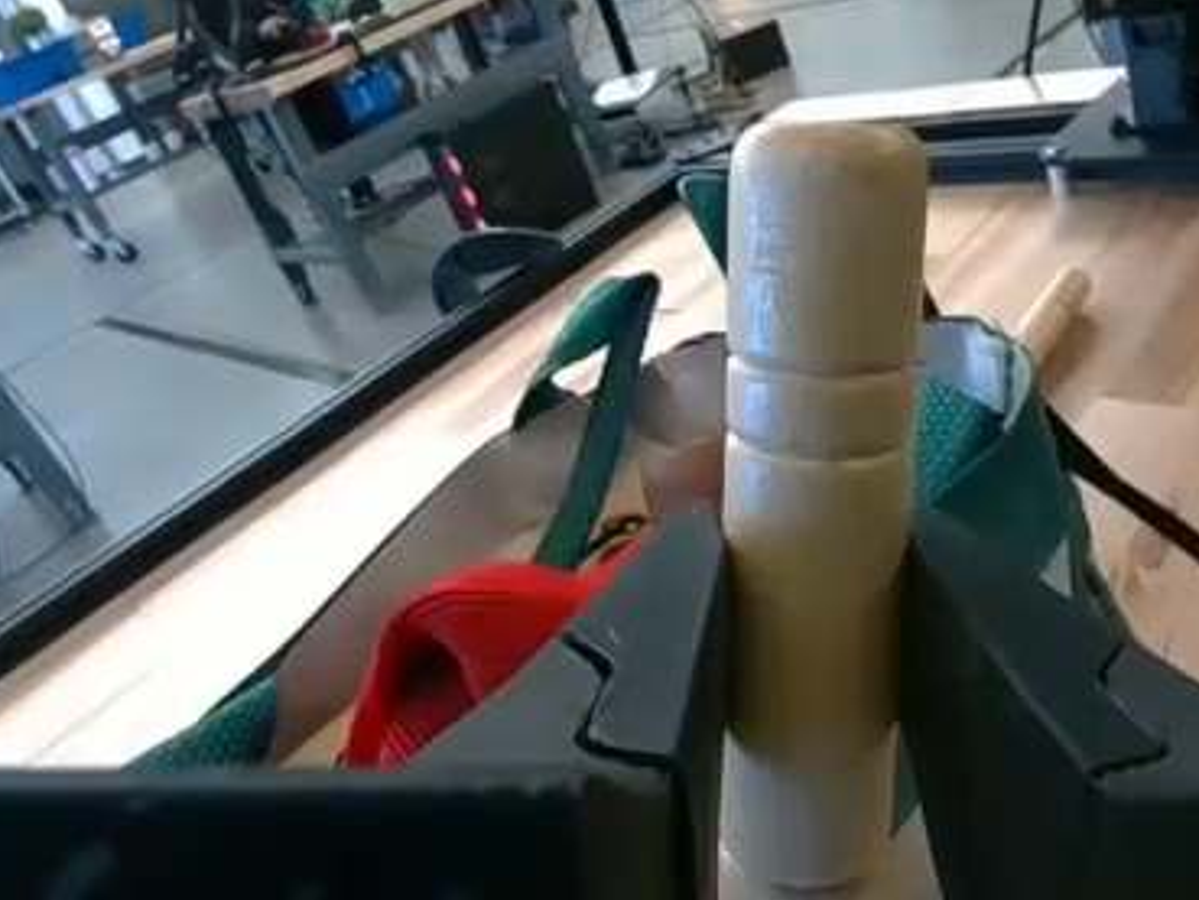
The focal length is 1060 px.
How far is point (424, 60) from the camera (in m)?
3.741
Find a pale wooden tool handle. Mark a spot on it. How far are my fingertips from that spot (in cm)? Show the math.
Where the fingertips would meet: at (796, 563), depth ~ 11.0 cm
Pale wooden tool handle: at (826, 180), depth ~ 9.0 cm
Ahead = object depth - fingertip depth = 9.0 - 11.0 = -2.0 cm
Right of the fingertips ~ 0.1 cm
Down from the fingertips ~ -3.6 cm
Distance = sqrt(ahead**2 + right**2 + down**2) = sqrt((-2.0)**2 + 0.1**2 + (-3.6)**2) = 4.1 cm
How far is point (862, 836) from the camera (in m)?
0.105
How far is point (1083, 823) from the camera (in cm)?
6.3
